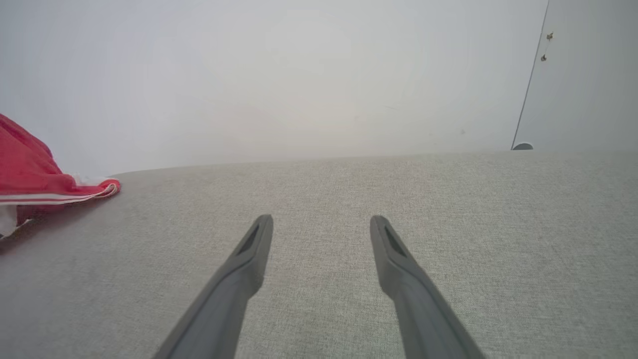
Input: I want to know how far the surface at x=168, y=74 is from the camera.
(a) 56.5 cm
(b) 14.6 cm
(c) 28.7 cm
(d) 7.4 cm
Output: a
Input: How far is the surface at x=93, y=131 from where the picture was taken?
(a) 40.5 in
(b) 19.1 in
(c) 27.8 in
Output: c
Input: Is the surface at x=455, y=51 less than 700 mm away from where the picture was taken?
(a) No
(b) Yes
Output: b
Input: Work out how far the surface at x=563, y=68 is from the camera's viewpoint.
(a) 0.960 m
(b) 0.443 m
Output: b
